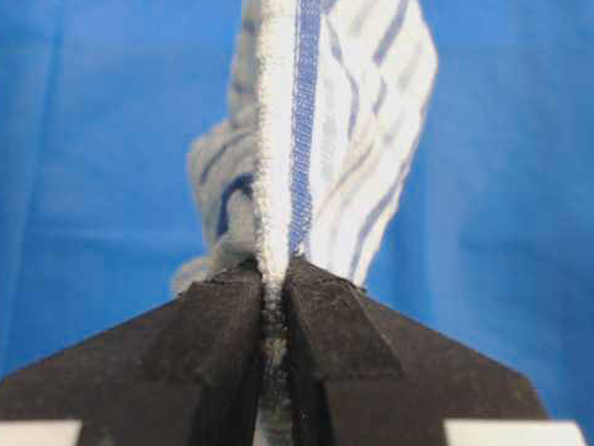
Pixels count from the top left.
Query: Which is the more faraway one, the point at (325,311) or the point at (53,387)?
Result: The point at (325,311) is more distant.
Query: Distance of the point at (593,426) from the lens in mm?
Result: The camera is 558 mm from the point at (593,426).
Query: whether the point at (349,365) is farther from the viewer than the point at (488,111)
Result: no
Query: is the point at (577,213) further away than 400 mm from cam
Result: yes
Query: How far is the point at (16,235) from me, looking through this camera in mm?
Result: Looks like 600 mm.
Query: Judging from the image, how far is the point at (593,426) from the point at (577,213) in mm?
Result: ~173 mm
